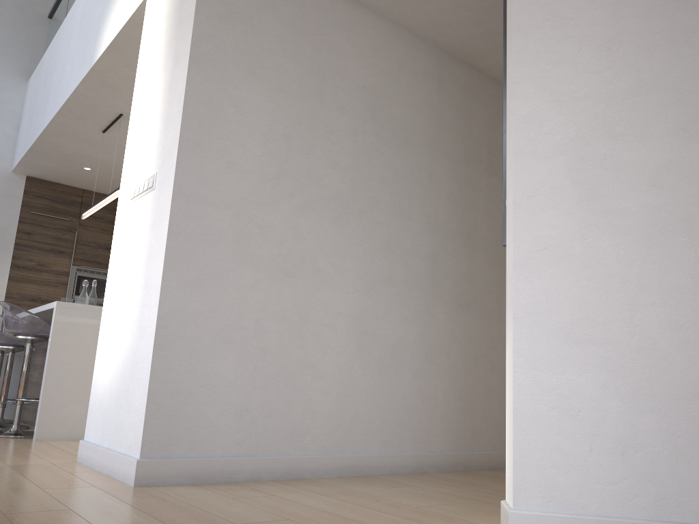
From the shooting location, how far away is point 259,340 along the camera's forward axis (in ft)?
8.82

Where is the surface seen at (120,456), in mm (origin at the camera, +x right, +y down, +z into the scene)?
(-917, 780, 2423)

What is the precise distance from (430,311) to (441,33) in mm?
1648

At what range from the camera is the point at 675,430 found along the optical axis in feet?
5.53

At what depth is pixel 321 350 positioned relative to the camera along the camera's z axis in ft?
9.49

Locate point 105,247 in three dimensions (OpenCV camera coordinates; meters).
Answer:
(-2.83, -0.17, 7.03)

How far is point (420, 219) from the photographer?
135 inches

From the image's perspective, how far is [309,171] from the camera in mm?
2985

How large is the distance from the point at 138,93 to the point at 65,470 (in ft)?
6.15

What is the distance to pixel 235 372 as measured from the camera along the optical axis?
2596 millimetres

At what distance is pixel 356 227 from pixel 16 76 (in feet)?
17.9

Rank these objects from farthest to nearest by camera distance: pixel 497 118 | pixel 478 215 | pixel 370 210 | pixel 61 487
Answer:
pixel 497 118, pixel 478 215, pixel 370 210, pixel 61 487

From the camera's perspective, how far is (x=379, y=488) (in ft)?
8.45

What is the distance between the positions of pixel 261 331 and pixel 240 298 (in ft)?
0.58

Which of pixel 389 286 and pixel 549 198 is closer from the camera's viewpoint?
pixel 549 198

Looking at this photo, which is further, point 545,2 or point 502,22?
point 502,22

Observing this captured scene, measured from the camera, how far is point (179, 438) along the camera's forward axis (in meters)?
2.41

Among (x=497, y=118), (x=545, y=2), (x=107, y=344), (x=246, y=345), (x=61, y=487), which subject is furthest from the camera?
(x=497, y=118)

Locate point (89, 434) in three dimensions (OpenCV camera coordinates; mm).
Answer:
(-1219, 810, 2833)

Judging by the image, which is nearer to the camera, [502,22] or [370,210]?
[370,210]

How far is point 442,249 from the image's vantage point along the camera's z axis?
3517 millimetres

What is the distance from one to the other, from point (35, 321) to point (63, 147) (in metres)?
2.47

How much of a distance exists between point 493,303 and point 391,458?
3.97 feet
